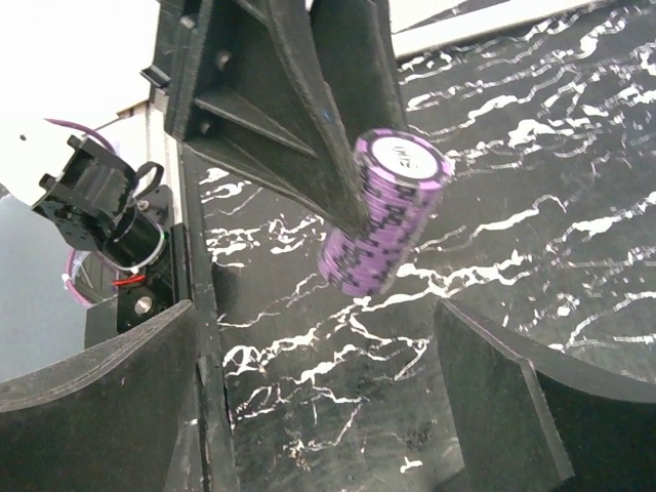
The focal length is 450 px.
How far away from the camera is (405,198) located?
0.554 feet

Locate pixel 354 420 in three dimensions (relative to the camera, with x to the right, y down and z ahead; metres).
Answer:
(0.020, 0.135, 0.342)

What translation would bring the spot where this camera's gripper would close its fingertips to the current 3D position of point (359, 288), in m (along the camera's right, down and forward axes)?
(0.018, -0.001, 0.056)

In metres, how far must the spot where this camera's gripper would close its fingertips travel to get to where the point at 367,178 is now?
0.054

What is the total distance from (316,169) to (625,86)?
1.381 ft

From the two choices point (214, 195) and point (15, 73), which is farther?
point (15, 73)

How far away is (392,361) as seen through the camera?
1.178 feet

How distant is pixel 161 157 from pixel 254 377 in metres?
0.368

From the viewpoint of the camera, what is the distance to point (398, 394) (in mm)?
344

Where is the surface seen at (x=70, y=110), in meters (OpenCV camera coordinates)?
(-0.398, -0.210, 0.678)

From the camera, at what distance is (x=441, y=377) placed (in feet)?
1.118

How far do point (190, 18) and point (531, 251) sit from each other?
1.070 ft

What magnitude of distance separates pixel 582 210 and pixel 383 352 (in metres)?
0.209

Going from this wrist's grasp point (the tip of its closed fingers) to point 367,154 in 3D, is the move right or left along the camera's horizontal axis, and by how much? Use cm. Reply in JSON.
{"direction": "right", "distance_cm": 1.9}

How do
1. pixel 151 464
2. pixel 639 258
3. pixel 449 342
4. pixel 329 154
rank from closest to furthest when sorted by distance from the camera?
1. pixel 151 464
2. pixel 449 342
3. pixel 329 154
4. pixel 639 258

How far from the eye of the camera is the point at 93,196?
0.406 m

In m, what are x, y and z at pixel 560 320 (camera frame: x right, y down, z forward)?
(0.176, 0.056, 0.337)

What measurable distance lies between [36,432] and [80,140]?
16.46 inches

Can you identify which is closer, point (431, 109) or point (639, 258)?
point (639, 258)

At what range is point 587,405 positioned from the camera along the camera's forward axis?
0.064 m

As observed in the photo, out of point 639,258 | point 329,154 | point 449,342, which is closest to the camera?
point 449,342

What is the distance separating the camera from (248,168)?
179mm

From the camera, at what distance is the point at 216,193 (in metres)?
0.536

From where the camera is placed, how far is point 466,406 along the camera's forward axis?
0.380 ft

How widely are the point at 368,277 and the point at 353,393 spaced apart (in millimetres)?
187

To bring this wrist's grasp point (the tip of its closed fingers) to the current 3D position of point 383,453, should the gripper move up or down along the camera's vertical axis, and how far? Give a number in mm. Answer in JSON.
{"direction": "down", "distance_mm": 131}

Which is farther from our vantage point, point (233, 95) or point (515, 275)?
point (515, 275)
